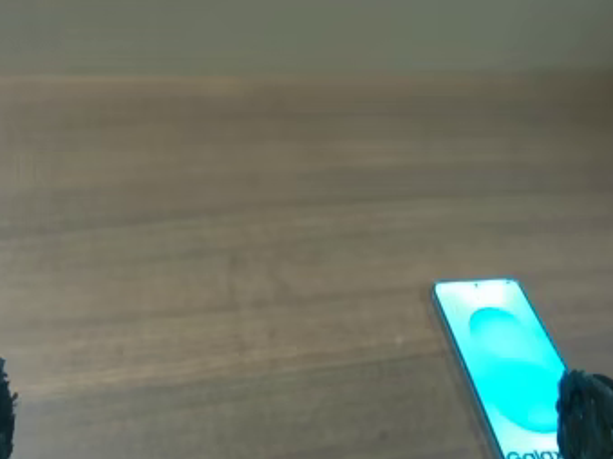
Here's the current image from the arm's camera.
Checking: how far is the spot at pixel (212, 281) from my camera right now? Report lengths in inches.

Maybe 16.6 in.

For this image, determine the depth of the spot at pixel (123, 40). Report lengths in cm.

That's 59.3 cm.

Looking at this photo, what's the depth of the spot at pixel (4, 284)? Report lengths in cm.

Around 39.6 cm.

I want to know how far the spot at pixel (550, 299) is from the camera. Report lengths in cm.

44.8 cm, roughly.

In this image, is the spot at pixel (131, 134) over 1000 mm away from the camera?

no

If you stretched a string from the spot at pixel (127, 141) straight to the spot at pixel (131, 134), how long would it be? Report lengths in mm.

Roughly 13 mm in a straight line.

